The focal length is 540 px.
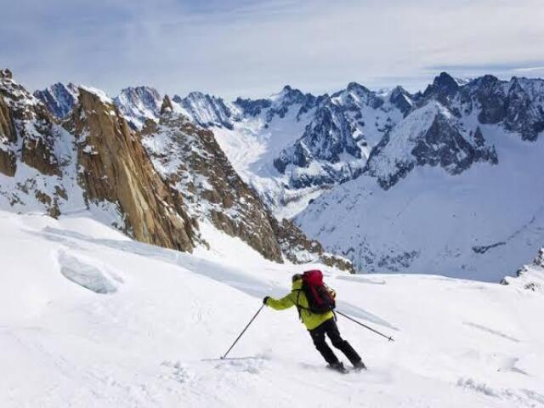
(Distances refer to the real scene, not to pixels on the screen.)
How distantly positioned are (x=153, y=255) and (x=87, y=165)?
138 ft

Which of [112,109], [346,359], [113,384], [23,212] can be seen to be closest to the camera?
[113,384]

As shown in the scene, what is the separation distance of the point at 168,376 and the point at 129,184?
59388 millimetres

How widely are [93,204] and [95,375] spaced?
195ft

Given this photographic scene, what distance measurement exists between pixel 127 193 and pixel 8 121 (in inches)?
686

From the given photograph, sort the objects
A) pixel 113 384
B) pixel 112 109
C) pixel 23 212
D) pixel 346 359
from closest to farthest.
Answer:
pixel 113 384
pixel 346 359
pixel 23 212
pixel 112 109

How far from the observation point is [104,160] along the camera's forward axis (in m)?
67.3

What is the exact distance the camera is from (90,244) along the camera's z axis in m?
26.4

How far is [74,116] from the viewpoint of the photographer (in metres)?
70.9

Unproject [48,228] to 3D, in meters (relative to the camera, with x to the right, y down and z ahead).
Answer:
(-16.37, 1.77, 39.25)

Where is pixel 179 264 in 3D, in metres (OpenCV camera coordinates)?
(-4.72, 3.11, 27.50)

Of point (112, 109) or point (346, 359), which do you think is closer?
point (346, 359)

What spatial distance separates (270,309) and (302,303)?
7069 millimetres

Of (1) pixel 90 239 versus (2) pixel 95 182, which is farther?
(2) pixel 95 182

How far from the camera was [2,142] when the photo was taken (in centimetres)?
6347

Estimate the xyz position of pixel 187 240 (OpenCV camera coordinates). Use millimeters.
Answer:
(-12105, 5171, 76875)

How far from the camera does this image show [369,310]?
1016 inches

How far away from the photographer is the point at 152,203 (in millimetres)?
71625

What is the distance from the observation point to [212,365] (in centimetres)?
1058

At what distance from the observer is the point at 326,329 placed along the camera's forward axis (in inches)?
444

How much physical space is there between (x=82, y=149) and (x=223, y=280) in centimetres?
4905

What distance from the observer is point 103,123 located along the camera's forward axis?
67.6m

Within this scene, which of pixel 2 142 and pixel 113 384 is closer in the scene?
pixel 113 384
